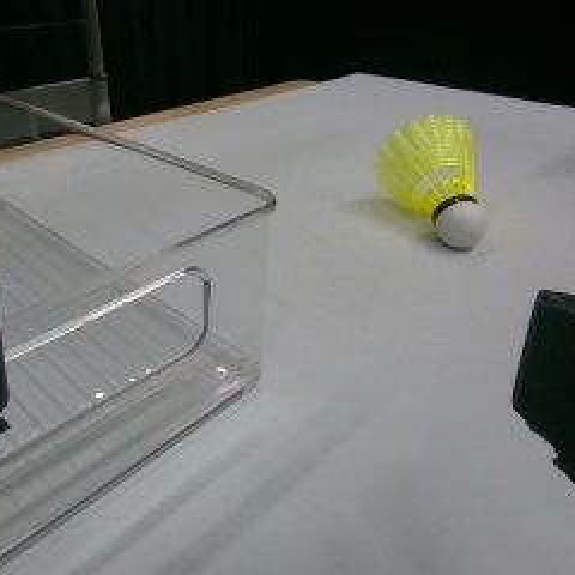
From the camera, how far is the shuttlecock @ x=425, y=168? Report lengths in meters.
0.313 m

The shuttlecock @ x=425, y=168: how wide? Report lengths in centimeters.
5.0 cm

